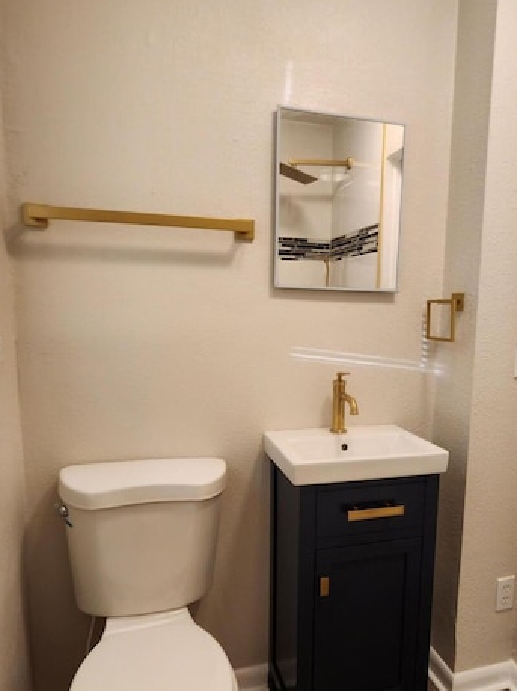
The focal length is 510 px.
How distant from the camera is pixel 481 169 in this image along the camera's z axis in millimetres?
1505

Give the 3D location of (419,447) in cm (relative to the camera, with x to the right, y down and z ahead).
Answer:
(51, 32, 149)

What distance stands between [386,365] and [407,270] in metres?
0.33

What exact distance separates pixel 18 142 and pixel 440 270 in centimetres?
131

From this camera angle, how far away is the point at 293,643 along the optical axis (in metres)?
1.40

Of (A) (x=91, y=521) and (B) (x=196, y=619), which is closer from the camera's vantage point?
(A) (x=91, y=521)

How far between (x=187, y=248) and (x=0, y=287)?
492 millimetres

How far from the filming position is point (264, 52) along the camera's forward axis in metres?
1.57

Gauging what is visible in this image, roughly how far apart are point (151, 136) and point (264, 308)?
1.88 ft

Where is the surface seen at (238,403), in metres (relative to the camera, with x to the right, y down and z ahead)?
(-0.05, 0.19, 1.61)

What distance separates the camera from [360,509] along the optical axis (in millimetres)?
1352

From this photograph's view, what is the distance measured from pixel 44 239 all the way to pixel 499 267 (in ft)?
4.32

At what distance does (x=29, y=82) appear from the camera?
146 cm

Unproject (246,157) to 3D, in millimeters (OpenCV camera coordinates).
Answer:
(-19, -548, 1571)

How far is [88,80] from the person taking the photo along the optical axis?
1.49 meters

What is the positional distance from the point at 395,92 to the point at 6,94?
1.12 meters

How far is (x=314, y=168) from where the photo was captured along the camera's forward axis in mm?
1609

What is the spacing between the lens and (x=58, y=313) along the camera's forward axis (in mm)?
1496

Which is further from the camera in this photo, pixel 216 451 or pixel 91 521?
pixel 216 451

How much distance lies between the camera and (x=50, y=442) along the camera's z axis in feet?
4.96
